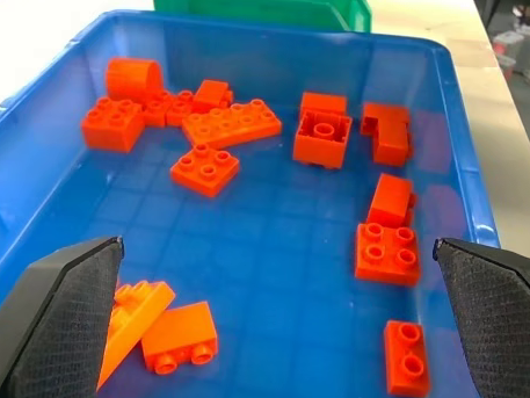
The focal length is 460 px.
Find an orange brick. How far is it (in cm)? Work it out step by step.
Location: (182, 337)
Edge pixels: (143, 348), (214, 329)
Span in pixels = √((214 − 143)² + (348 − 329)²) = 73 px
Actual span ≈ 3.0 cm
Distance from the camera = focal length × actual span ÷ span in pixels = 460 × 3.0 ÷ 73 = 18.9 cm
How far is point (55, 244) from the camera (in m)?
0.236
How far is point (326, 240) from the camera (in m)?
0.239
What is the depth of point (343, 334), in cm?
20.2
